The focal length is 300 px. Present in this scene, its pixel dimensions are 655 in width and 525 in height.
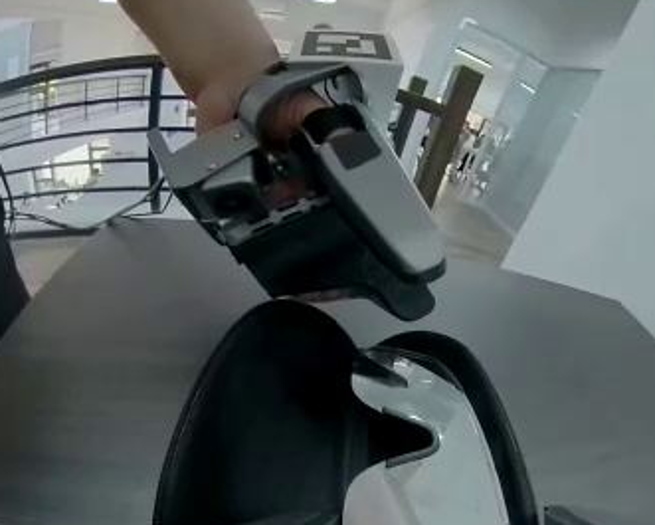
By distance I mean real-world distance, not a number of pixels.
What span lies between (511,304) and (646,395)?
17.6 cm

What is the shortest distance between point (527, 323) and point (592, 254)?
373 millimetres

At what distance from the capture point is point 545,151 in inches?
105.77

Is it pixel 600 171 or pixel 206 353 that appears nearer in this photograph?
pixel 206 353

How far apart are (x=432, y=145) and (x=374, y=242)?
1.61 m

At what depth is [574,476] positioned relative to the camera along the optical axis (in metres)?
0.10

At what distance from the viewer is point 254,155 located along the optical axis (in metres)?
0.18

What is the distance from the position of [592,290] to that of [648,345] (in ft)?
0.61

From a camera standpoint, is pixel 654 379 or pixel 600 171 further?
pixel 600 171

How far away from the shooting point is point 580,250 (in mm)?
460

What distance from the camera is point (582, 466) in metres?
0.10

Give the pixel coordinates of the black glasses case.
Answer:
(224,422)

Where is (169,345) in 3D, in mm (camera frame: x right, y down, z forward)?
(-85, 39, 158)

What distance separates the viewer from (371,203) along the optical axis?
0.14m

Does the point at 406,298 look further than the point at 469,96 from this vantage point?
No

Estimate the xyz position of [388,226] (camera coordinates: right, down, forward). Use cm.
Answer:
(2.6, -1.6, 13.5)

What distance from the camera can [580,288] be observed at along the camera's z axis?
1.442ft

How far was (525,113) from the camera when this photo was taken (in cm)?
309.7
